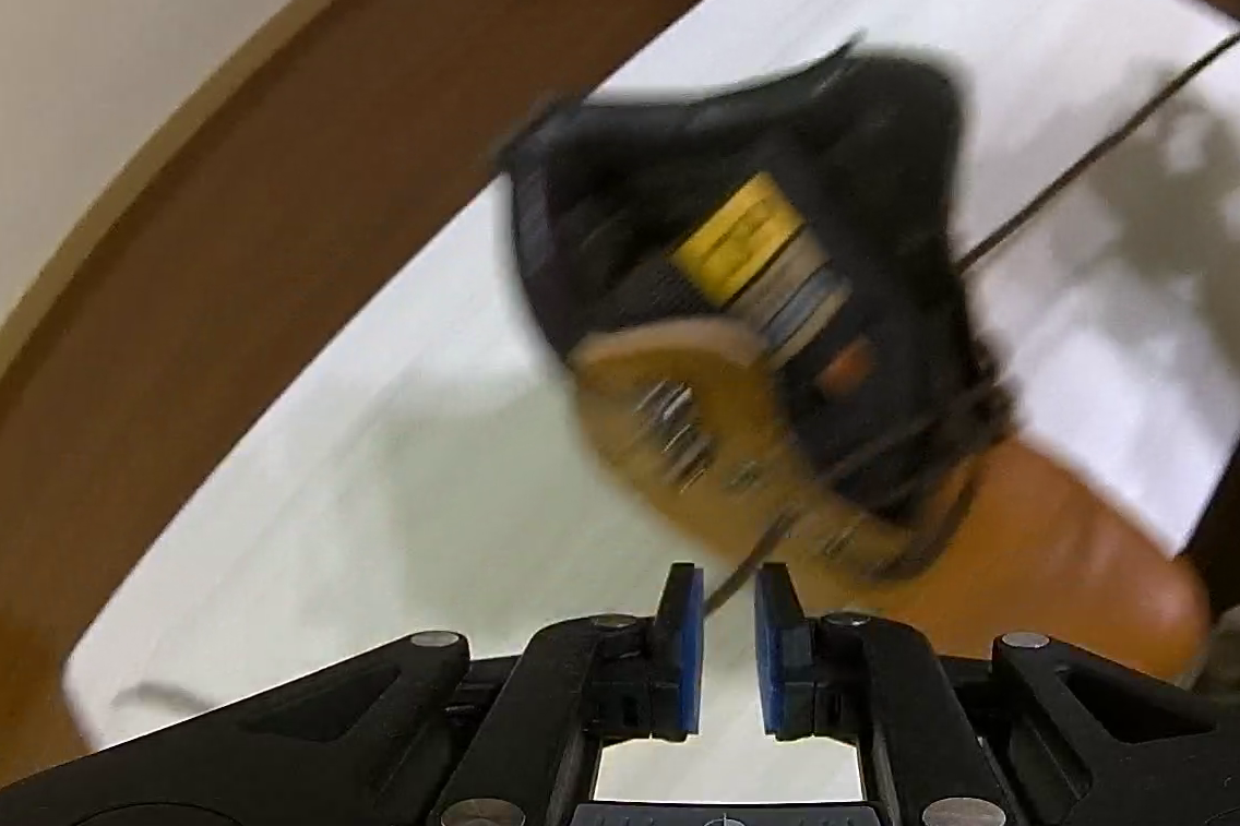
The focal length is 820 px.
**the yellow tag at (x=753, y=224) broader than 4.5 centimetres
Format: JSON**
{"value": false}

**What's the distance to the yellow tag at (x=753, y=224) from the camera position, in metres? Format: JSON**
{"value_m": 0.21}

